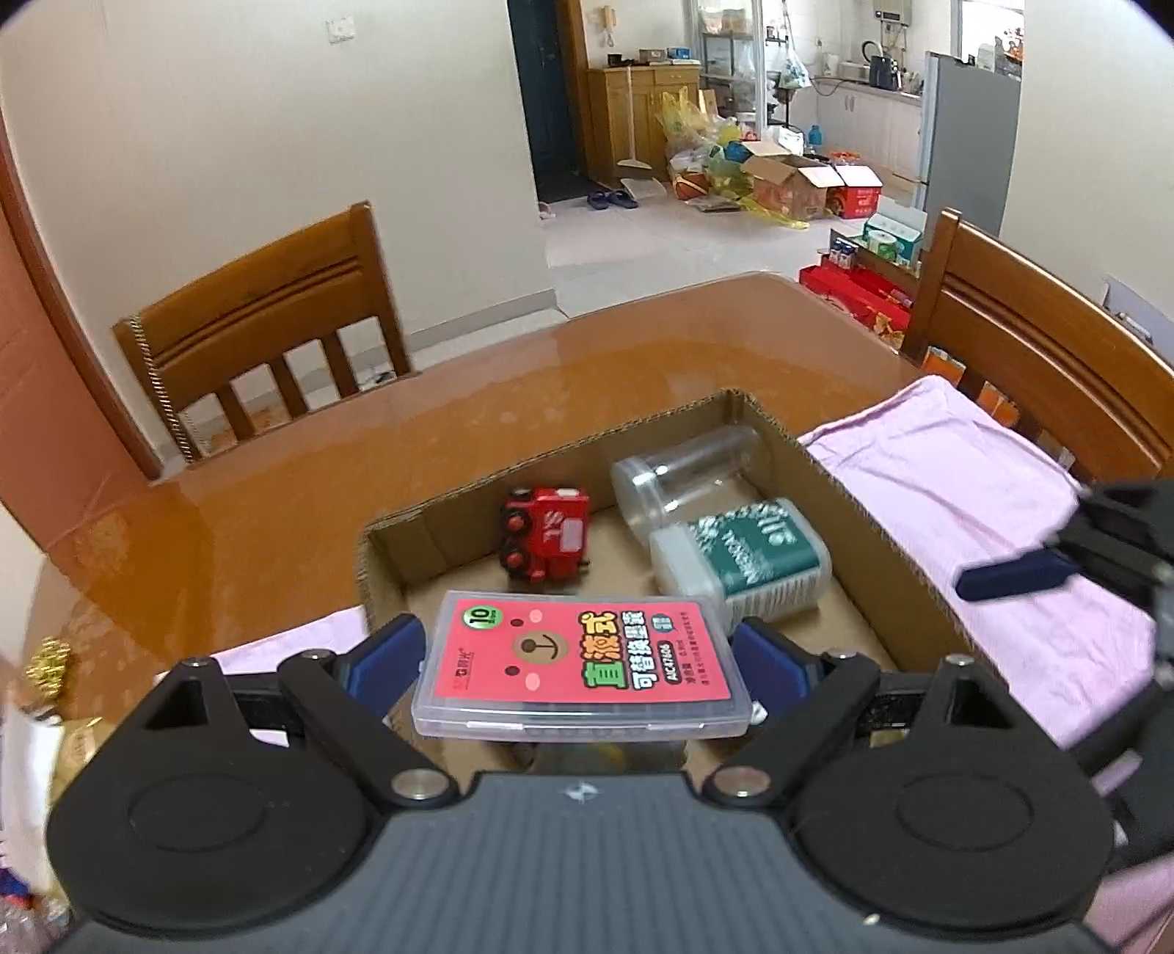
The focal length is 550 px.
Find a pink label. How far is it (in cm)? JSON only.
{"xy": [507, 650], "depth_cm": 13.7}
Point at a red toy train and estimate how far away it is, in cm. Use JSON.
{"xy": [544, 521], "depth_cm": 29.8}
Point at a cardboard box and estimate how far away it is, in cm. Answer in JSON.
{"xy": [792, 187], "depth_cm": 250.2}
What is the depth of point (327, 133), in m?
1.33
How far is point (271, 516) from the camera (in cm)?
40.2
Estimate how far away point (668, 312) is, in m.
0.55
